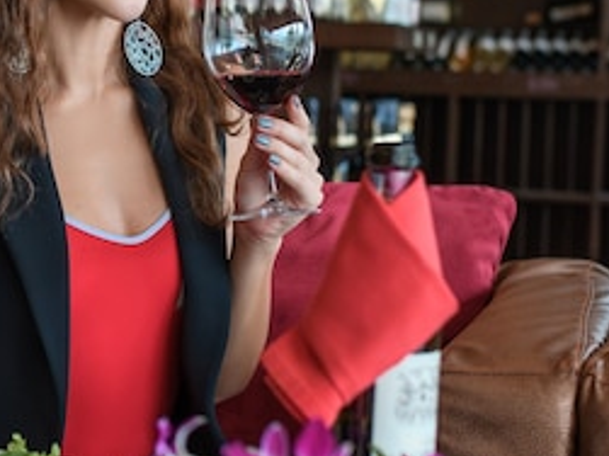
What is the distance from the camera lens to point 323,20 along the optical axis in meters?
4.31

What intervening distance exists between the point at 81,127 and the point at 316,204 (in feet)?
2.00

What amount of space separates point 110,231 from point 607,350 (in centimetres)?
59

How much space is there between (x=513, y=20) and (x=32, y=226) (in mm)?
5843

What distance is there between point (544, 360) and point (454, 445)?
0.46ft

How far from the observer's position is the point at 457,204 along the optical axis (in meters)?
2.22

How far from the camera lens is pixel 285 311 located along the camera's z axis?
2.12m

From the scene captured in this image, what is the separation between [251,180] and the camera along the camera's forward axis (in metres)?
1.33

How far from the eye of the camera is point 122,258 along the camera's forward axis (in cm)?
172

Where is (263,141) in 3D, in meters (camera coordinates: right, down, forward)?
(-0.03, -0.07, 1.23)

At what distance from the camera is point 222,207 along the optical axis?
1.79 meters

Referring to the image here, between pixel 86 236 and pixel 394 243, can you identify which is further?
pixel 86 236

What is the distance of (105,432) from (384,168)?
0.92 metres

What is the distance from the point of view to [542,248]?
23.2ft

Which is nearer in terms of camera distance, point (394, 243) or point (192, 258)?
point (394, 243)

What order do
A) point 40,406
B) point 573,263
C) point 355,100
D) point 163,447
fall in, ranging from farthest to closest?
point 355,100 > point 573,263 > point 40,406 > point 163,447

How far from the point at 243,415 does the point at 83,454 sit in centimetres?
39

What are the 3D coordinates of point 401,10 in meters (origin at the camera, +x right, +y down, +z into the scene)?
(0.30, -0.67, 4.68)

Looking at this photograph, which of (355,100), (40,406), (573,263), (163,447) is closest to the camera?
(163,447)

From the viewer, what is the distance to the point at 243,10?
1180 mm

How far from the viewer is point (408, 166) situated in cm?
88

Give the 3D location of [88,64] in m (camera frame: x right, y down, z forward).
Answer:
(-0.27, -0.20, 1.84)

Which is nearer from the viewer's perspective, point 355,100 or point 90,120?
point 90,120
